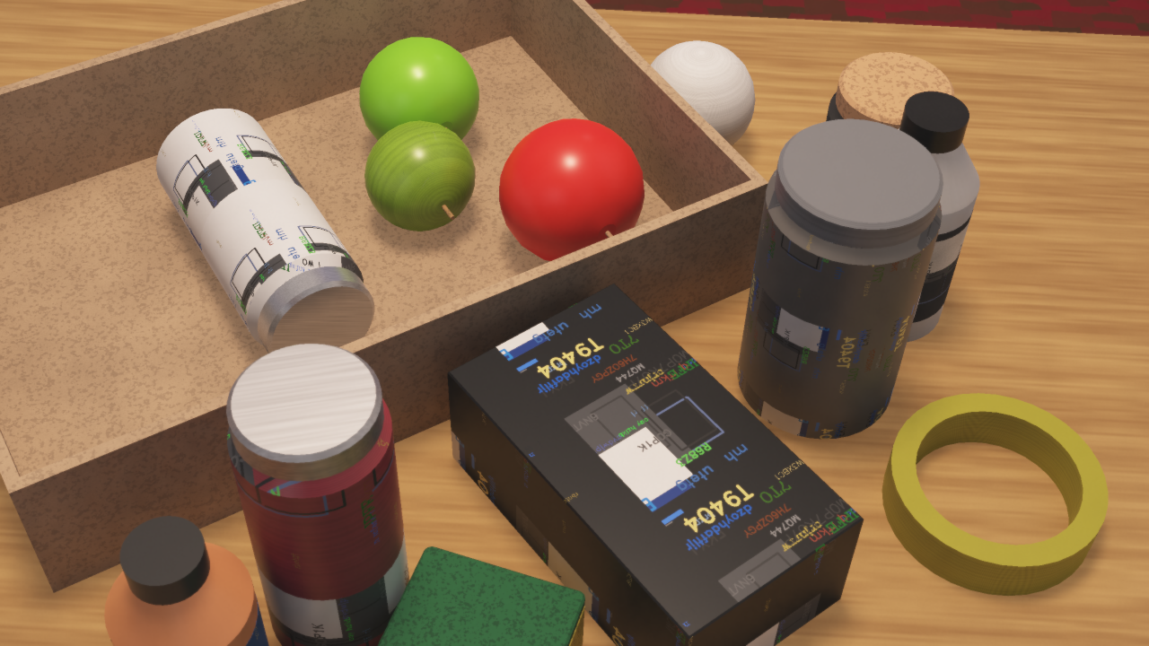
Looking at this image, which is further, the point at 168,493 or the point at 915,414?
the point at 915,414

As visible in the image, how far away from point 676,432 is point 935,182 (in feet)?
0.508

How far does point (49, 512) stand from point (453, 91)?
1.051 ft

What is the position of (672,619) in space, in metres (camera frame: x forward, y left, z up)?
(0.570, -0.039, -0.116)

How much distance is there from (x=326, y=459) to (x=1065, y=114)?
0.564 metres

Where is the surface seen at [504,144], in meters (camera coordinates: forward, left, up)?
(0.851, 0.041, 0.104)

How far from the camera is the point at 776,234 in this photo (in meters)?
0.635

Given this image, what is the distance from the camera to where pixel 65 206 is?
808 mm

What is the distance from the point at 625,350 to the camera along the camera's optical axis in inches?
26.15

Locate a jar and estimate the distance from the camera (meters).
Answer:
[320,493], 0.526 meters

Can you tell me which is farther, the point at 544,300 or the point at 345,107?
the point at 345,107

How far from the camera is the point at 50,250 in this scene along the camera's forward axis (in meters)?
0.784

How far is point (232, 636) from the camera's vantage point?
0.542 m

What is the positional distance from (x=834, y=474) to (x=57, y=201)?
45.0 cm

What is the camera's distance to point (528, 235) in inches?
29.47

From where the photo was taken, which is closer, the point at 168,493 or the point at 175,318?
the point at 168,493

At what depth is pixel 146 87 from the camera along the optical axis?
80.4 centimetres

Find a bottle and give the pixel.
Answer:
(180, 591)

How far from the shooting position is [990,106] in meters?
0.890
